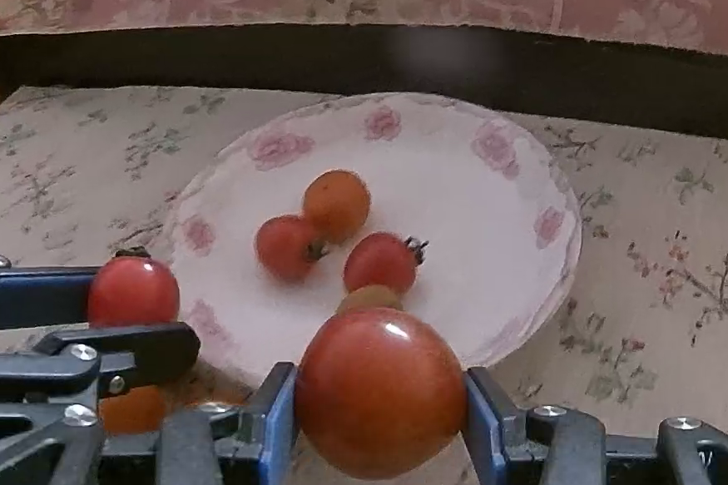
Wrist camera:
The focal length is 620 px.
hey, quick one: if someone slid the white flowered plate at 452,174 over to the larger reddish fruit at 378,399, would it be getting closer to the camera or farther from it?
closer
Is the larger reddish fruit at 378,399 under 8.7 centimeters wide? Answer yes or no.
yes
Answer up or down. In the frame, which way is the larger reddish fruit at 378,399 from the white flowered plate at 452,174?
down
